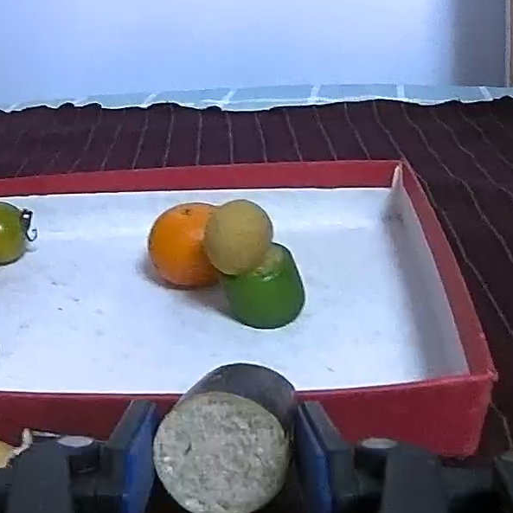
which way does the small yellow fruit seen at 240,228 move in the image to get to the tray seen at 388,346, up or down? -> Down
Given that the tray seen at 388,346 won't move, must the small yellow fruit seen at 240,228 go left or right to reach it? -> Right
Can you tell me if the small yellow fruit seen at 240,228 is narrow enough for a gripper that opens to 5 cm? (Y/N) -> Y
